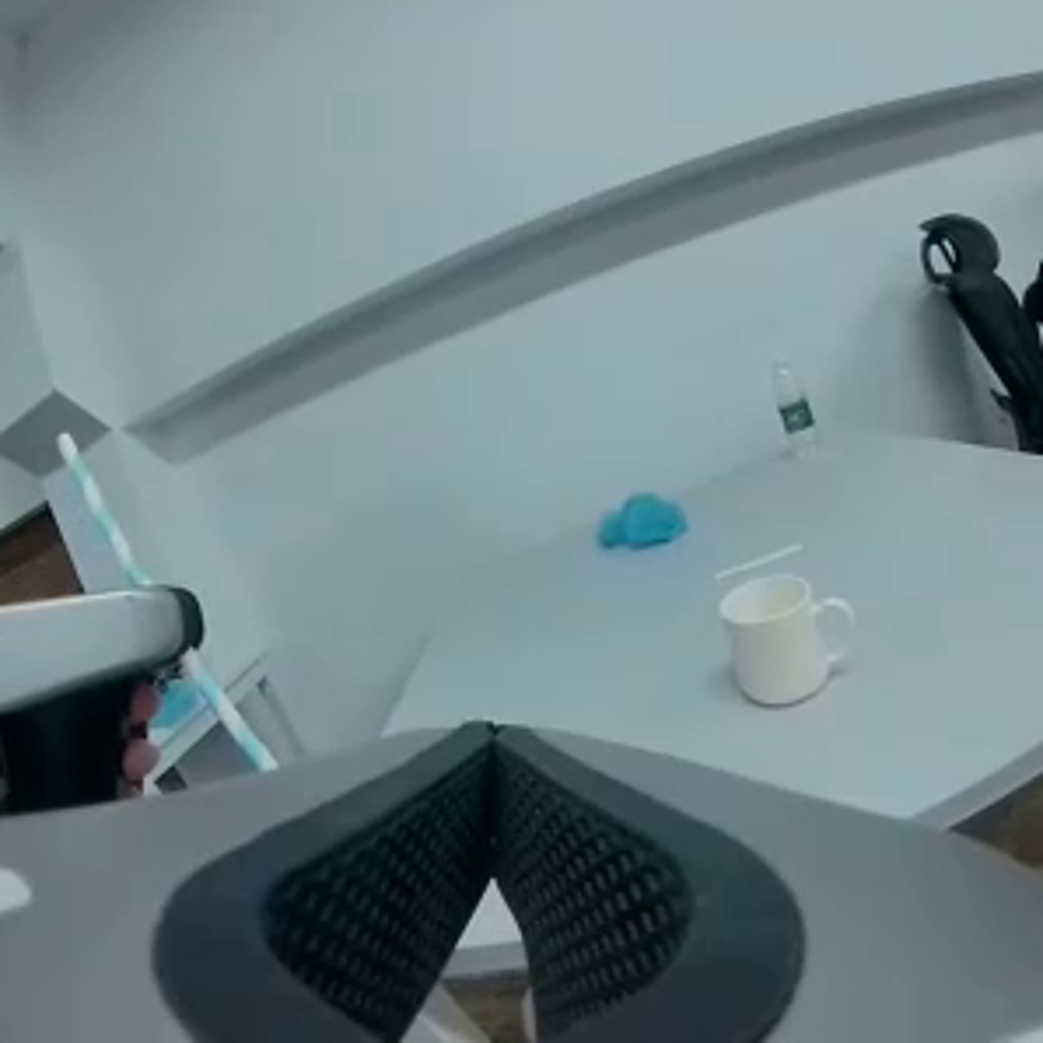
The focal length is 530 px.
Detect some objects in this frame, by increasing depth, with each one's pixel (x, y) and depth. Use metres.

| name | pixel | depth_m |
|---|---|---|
| white mug | [771, 621] | 0.410 |
| blue cloth | [645, 519] | 0.969 |
| clear plastic bottle | [796, 414] | 1.039 |

